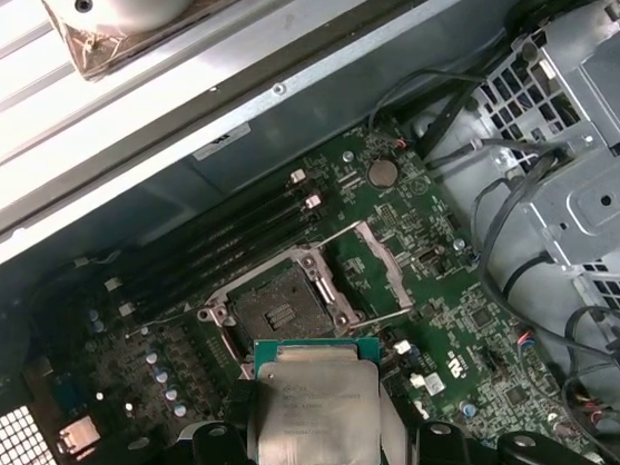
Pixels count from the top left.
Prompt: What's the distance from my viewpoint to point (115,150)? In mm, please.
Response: around 167 mm

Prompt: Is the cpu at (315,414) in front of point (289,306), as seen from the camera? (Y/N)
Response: Y

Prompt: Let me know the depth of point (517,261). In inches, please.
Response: around 12.9 in

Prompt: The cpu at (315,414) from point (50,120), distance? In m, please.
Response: around 0.317 m

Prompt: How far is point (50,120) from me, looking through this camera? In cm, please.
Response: around 33.9 cm

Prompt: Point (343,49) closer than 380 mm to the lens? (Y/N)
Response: Y

